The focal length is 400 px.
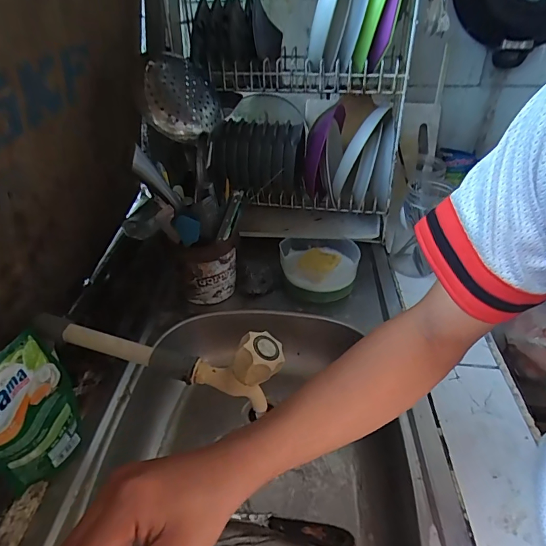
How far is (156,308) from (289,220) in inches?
14.40

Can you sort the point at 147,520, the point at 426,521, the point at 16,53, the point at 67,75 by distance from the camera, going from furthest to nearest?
the point at 67,75 → the point at 16,53 → the point at 426,521 → the point at 147,520

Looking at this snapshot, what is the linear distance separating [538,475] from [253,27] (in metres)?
0.773

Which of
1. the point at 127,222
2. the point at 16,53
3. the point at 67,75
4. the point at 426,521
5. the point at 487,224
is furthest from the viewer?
the point at 127,222

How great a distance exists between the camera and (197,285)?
70.7 centimetres

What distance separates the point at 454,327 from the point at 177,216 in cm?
41.3

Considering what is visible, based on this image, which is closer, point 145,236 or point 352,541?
point 352,541

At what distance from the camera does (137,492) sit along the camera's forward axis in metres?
0.235

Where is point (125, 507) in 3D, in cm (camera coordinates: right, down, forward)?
(-8.3, 13.3, 22.9)

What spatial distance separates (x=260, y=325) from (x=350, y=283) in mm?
181

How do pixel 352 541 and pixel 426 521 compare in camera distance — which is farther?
pixel 352 541

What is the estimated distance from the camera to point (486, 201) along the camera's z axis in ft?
0.968

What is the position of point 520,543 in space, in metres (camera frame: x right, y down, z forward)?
(0.257, 0.281, 0.420)

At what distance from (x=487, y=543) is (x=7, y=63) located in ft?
2.460

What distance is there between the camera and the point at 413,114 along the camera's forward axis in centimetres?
104.0

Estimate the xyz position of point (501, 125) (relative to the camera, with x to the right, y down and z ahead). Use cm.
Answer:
(63.1, -40.7, 111.4)

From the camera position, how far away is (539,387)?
0.960 m

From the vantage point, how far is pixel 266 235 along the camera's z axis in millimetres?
898

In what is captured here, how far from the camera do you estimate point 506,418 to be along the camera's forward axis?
54.5cm

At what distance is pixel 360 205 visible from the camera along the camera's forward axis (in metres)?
0.838

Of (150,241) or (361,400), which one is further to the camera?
(150,241)

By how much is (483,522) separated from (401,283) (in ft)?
1.393

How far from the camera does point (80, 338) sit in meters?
0.471
